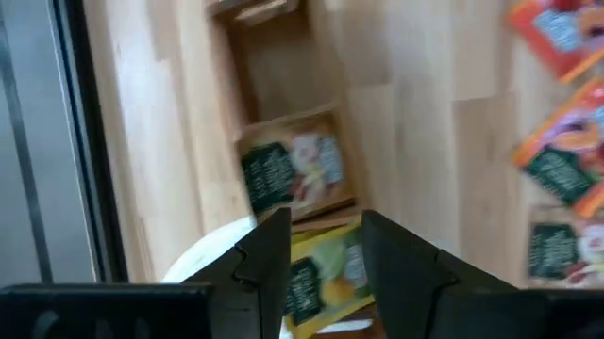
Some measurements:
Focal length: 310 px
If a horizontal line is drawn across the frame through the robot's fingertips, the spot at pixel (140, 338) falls below it.
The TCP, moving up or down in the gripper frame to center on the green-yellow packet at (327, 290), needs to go 4 inches down.
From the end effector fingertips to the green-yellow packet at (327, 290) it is 5 inches.
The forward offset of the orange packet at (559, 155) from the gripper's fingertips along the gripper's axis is 4 inches.
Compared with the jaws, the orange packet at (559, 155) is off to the right.
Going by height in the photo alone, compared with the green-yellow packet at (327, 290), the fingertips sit higher.
